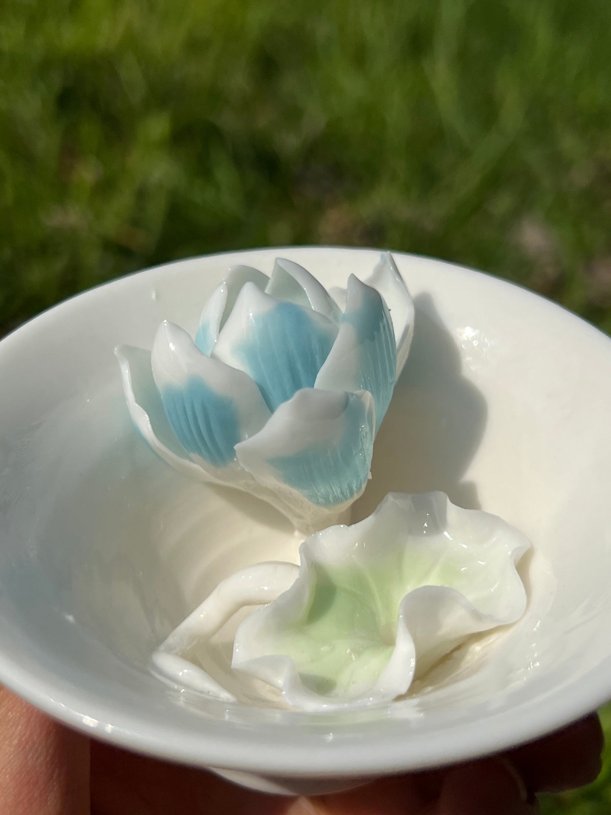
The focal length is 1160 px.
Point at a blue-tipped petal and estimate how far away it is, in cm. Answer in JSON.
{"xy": [363, 349], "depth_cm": 12.5}
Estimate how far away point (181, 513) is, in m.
0.142
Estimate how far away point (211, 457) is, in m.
0.128
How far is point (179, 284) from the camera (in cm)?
15.1
